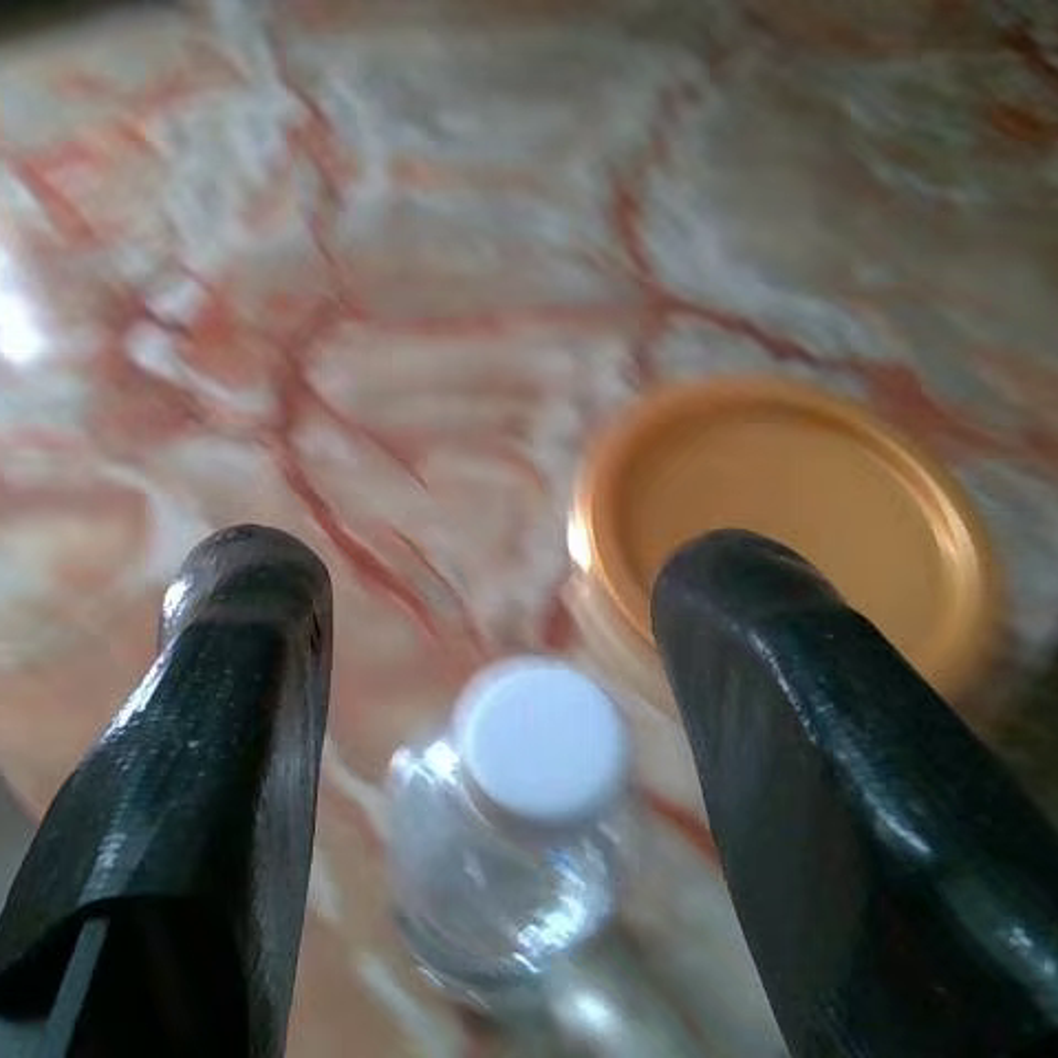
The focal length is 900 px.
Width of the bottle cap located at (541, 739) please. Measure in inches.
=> About 1.1in across.
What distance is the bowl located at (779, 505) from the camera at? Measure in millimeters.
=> Depth: 283mm.
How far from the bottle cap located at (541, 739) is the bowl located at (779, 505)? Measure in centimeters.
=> Somewhere around 17.7cm.
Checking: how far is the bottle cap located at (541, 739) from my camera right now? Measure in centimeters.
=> Approximately 13.8cm.
